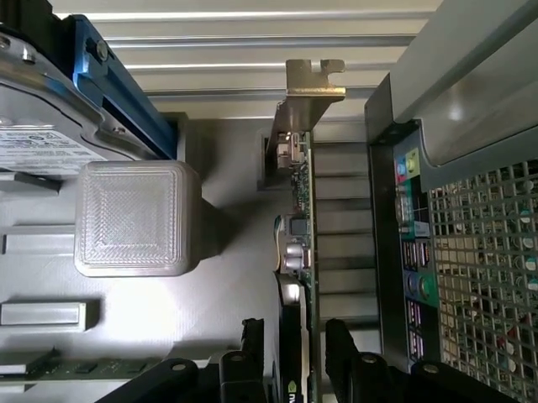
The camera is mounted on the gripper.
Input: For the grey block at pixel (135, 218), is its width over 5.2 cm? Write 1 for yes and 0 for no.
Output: 0
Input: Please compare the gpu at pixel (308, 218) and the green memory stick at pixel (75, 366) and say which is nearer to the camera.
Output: the gpu
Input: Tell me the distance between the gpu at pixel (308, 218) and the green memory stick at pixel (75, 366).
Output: around 17.0 cm
